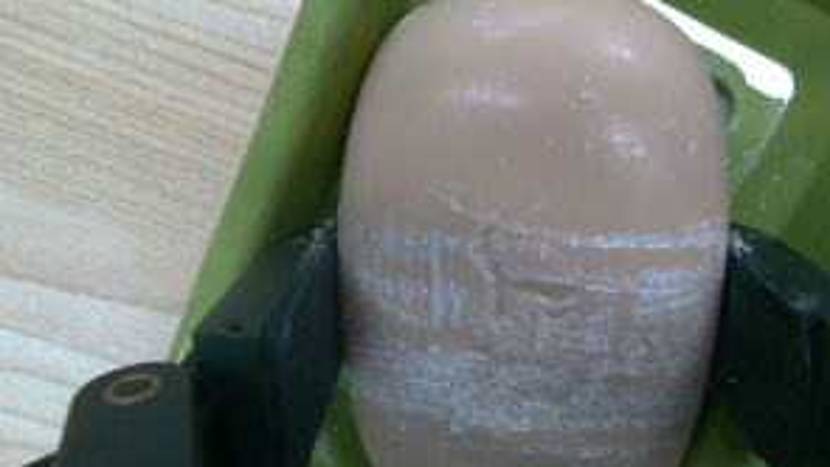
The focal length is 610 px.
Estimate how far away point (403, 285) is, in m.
0.08
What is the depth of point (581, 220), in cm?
7.8
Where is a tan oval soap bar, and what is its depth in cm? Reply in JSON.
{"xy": [535, 201], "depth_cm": 7.7}
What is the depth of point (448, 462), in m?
0.09
